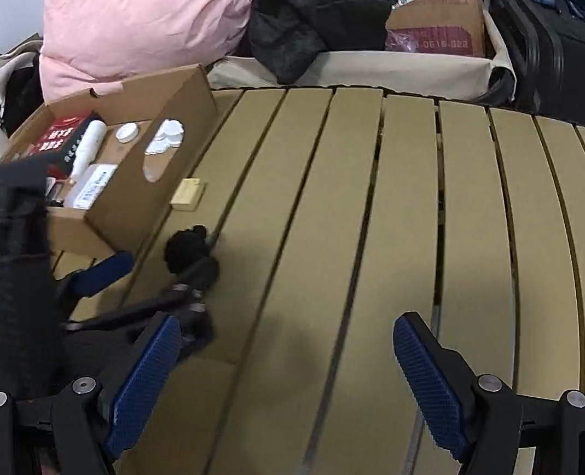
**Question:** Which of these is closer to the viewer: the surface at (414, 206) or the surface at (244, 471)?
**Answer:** the surface at (244, 471)

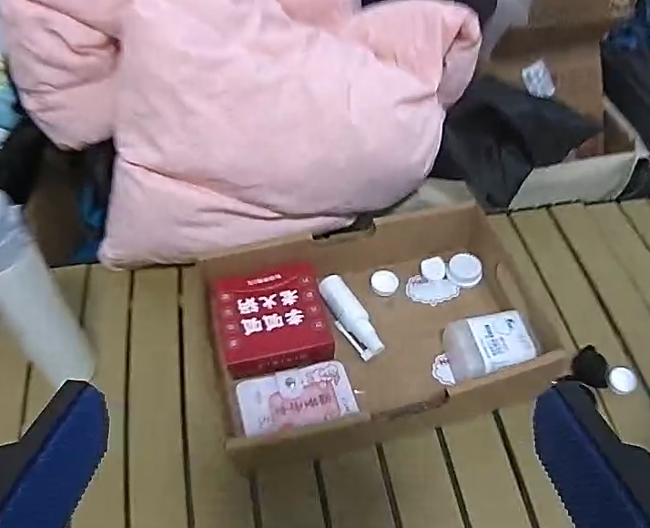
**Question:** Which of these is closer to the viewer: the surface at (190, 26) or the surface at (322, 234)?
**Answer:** the surface at (190, 26)

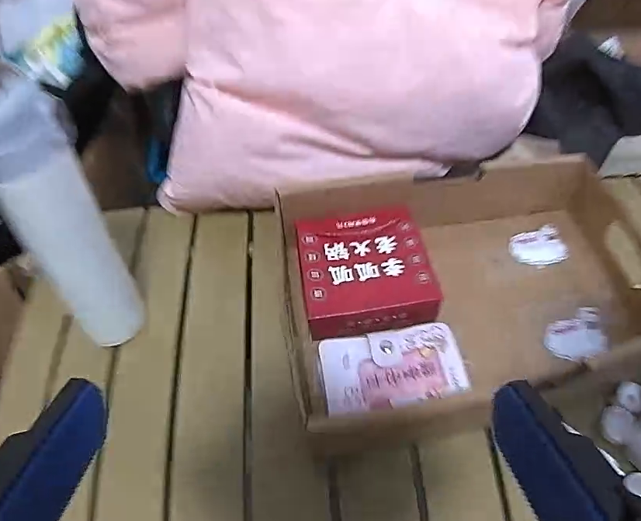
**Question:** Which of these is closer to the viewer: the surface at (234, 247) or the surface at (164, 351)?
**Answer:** the surface at (164, 351)

